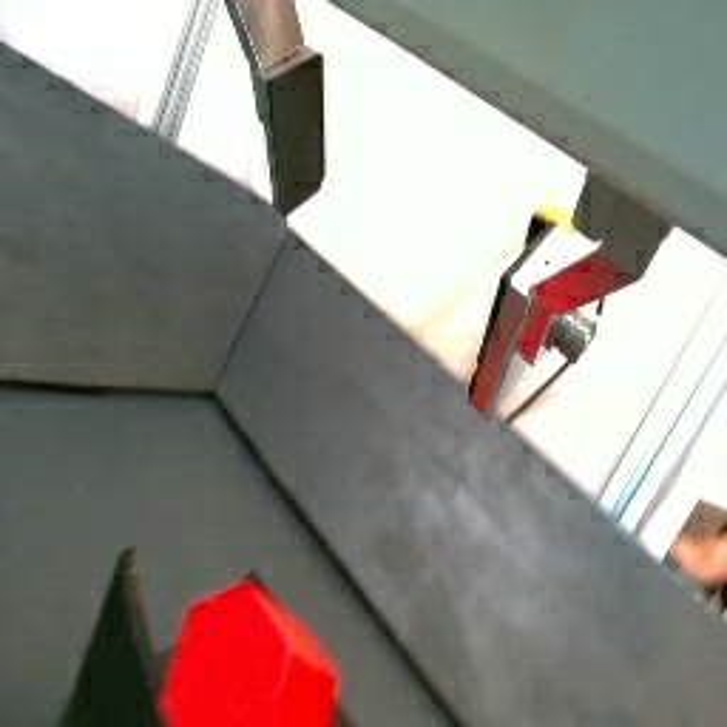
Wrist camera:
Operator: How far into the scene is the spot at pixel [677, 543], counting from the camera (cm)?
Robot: 46
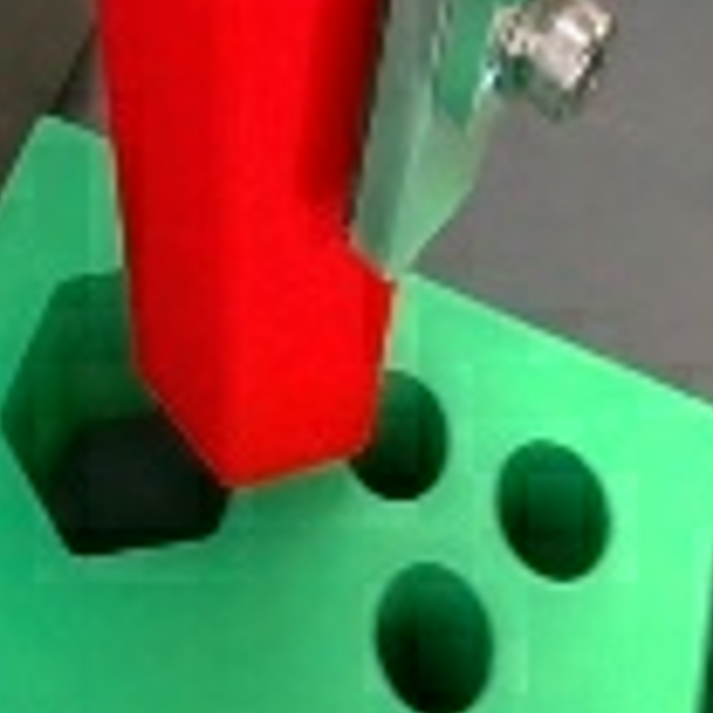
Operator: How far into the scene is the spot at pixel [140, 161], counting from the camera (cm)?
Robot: 15
